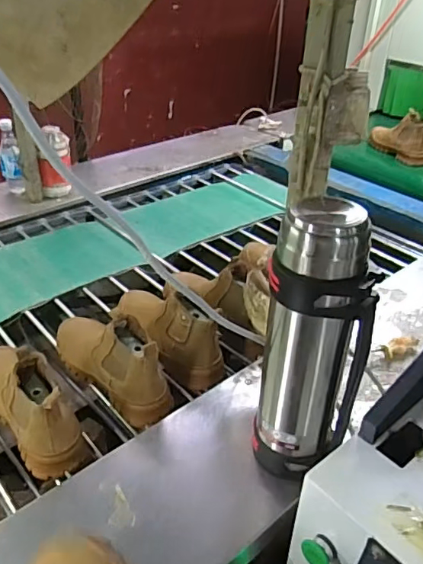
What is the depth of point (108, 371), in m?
0.87
